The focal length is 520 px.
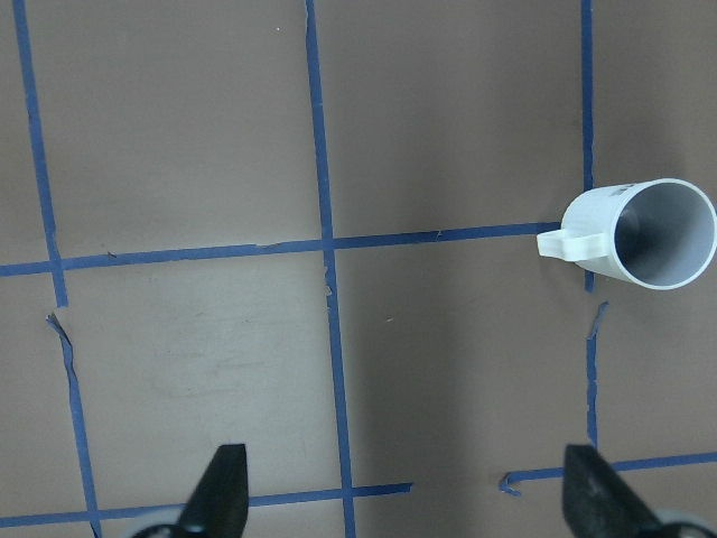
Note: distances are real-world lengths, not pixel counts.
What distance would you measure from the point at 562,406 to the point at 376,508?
0.204m

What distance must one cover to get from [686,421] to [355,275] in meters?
0.355

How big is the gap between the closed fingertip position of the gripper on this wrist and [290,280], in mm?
324

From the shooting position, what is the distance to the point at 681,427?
50.7 centimetres

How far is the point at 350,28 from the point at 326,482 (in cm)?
41.5

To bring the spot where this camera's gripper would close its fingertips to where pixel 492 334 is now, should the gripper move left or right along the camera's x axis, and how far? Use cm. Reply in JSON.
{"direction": "right", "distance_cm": 11.0}

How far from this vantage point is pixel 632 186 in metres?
0.397

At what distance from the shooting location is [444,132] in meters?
0.462

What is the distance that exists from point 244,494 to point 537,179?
1.331ft

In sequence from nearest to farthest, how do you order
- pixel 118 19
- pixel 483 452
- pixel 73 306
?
pixel 118 19 → pixel 73 306 → pixel 483 452

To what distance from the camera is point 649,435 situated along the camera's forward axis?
50.6 centimetres

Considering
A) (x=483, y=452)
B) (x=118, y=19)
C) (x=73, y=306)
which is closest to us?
(x=118, y=19)

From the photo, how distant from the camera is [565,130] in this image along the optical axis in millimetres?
466

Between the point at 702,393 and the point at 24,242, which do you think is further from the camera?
the point at 702,393

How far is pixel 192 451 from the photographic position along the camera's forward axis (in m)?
0.487

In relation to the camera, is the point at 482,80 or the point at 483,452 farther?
the point at 483,452

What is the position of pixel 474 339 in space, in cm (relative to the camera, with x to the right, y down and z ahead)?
(10.6, 6.4, 48.6)

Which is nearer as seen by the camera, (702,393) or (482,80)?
(482,80)

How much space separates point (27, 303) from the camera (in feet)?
1.516

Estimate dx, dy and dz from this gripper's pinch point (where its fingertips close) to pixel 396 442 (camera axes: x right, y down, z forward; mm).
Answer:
(20, 106, 335)

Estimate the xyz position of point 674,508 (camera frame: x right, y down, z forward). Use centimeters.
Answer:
(31.4, 23.7, 51.7)

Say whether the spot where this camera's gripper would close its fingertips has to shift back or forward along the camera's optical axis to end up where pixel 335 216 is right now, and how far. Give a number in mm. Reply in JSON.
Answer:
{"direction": "forward", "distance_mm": 306}

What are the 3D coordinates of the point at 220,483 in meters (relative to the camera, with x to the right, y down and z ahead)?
(-0.033, 0.050, 0.122)

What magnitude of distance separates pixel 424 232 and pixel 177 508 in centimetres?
34.9

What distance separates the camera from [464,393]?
49.3 centimetres

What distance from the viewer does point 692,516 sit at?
519 millimetres

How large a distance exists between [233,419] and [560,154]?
1.268 feet
